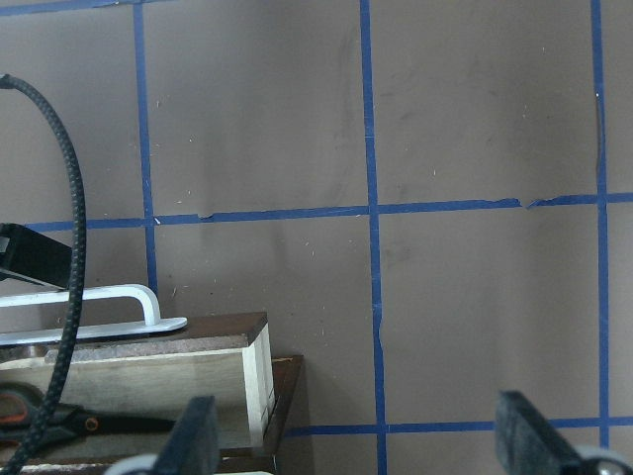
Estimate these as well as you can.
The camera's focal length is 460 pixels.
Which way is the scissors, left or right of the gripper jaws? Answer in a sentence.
It's left for the scissors.

